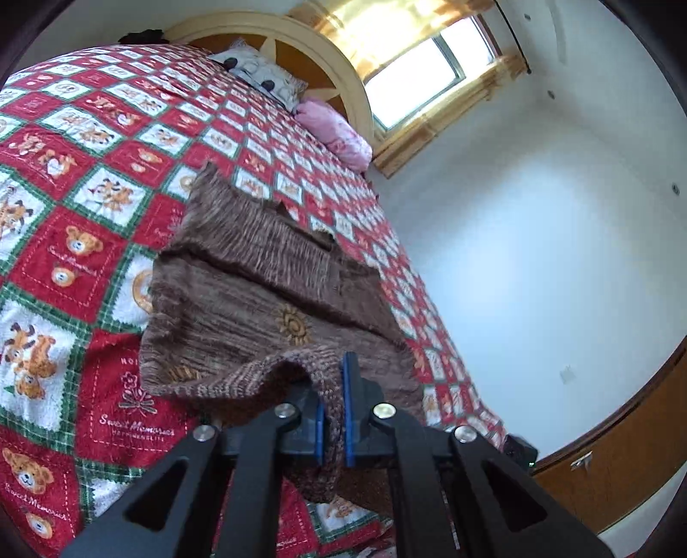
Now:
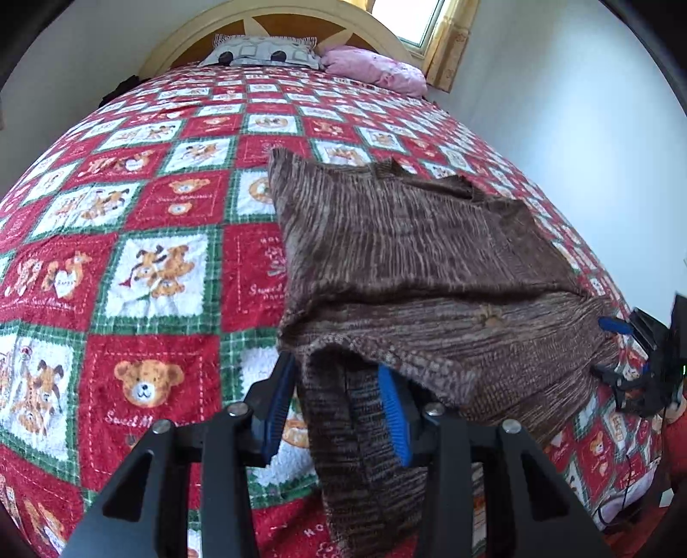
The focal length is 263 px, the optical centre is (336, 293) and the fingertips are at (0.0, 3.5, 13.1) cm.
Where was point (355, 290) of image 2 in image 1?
[206, 252]
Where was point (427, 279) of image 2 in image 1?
[254, 270]
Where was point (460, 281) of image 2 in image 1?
[276, 281]
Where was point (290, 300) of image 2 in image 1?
[171, 241]
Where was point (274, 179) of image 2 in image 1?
[198, 180]
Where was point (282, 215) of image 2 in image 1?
[190, 201]
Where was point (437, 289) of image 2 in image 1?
[257, 276]
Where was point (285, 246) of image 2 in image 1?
[183, 217]
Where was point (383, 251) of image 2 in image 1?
[236, 246]
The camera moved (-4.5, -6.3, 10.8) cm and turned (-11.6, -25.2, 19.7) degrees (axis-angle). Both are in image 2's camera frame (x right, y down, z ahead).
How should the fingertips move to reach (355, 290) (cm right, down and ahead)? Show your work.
Same point in image 1: (206, 252)
Lens distortion: small
Corrected for the turn = (206, 252) rotated by (11.6, 25.2, -19.7) degrees = (313, 228)
Disparity in y = 228 − 290 = -62 px
Pixels from centre = 228 − 293 = -65 px
Depth = (focal length × move down − pixels from centre × move ahead) / disparity = (263 × (-6.3) − (-65) × 10.8) / (-62) = (-1656.9 − (-702)) / (-62) = -954.9 / (-62) = 15.4 cm
Right of the camera = (x − centre x) × depth / focal length = (355 − 336) × 15.4 / 263 = 1.1 cm
Down from the camera = (y − centre y) × depth / focal length = (290 − 293) × 15.4 / 263 = -0.2 cm
From the fingertips = (right, down, depth) − fingertips = (1.1, -0.2, 15.4) − (0.0, 3.5, 13.1) = (1.1, -3.7, 2.3) cm
Between the fingers? no
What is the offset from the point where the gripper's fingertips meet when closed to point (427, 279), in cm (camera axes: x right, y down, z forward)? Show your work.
Same point in image 1: (254, 270)
Lens distortion: too large to triangulate
Depth ≈ 18.4 cm
Right of the camera ≈ 6.7 cm
Down from the camera ≈ -1.0 cm
From the fingertips = (right, down, depth) − fingertips = (6.7, -1.0, 18.4) − (0.0, 3.5, 13.1) = (6.7, -4.5, 5.3) cm
Between the fingers? no
